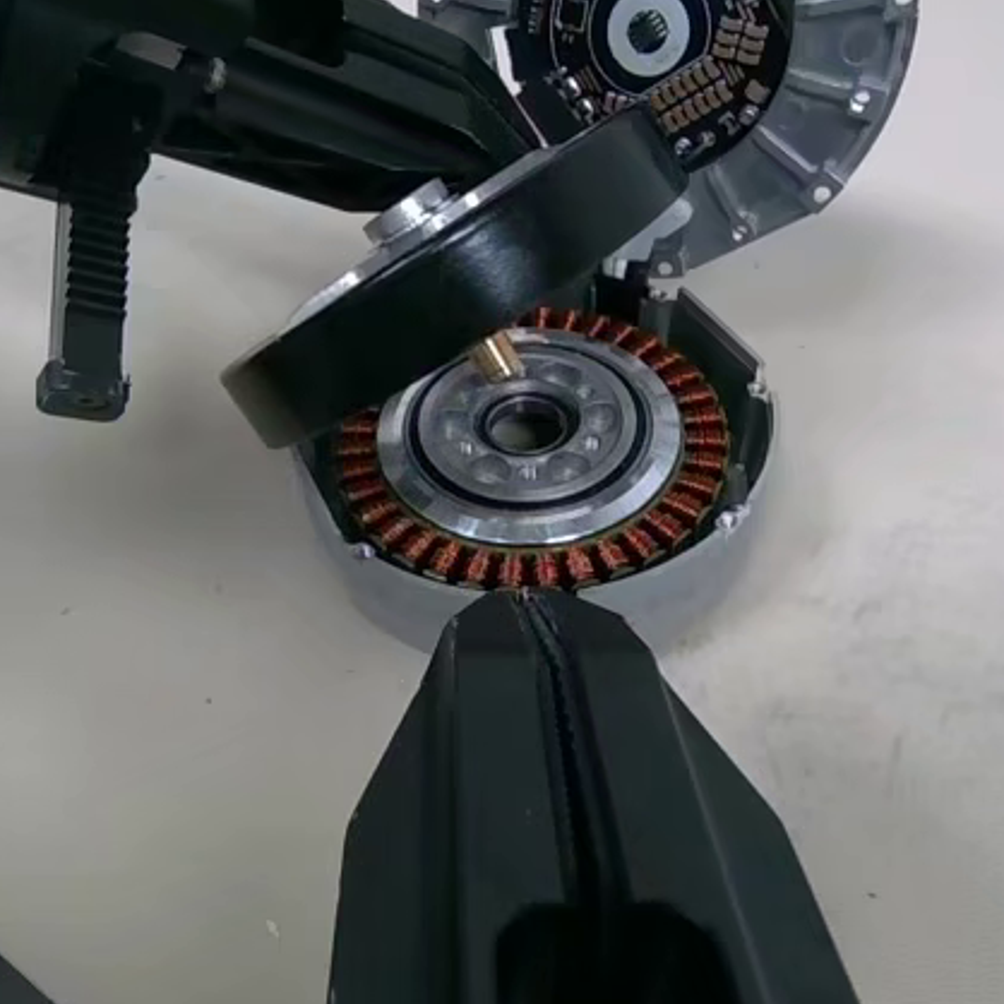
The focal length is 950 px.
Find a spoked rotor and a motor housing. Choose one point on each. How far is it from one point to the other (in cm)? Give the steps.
Spoked rotor: at (457, 267), depth ≈ 13.2 cm
Motor housing: at (539, 457), depth ≈ 18.6 cm
Gap in the image plane ≈ 3.0 cm
Depth gap = 18.6 - 13.2 = 5.4 cm
Total distance = sqrt(gap in the image plane^2 + depth gap^2) = sqrt(3.0^2 + 5.4^2) = 6.2 cm
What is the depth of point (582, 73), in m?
0.194
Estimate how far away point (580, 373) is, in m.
0.199
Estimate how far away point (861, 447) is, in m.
0.208
